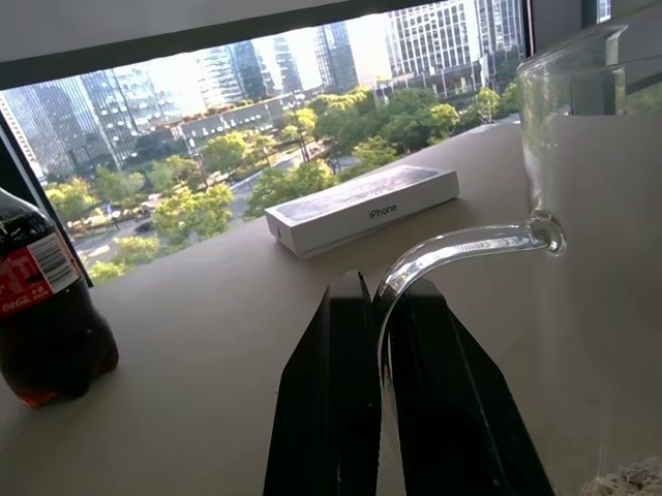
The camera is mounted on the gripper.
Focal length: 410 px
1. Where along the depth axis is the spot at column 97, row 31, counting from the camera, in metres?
Estimated at 0.503 metres.
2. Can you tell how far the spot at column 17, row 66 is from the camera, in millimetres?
The depth is 464 millimetres.
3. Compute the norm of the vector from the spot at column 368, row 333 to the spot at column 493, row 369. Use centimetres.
Roughly 2.1 centimetres in a straight line.
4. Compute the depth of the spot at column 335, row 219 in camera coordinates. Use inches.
14.5 inches.
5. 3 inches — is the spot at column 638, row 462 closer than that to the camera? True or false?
False
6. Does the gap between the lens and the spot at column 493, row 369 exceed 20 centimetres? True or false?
False
